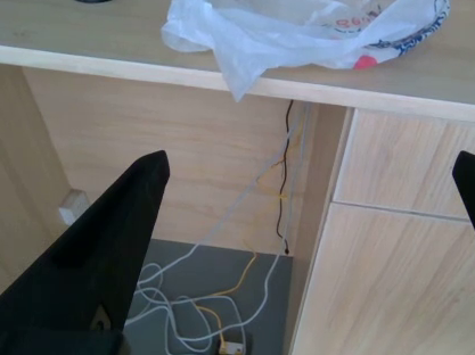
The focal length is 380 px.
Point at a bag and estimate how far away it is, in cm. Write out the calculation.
Location: (351, 30)
Edges: (162, 32), (433, 32)
Size in the image = 433 - 162 = 271 px
True size ≈ 27.5 cm
Distance = focal length * true size / size in the image = 380 * 27.5 / 271 = 38.6 cm
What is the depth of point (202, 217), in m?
1.240
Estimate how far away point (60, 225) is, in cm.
117.2
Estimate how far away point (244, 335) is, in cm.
113.1
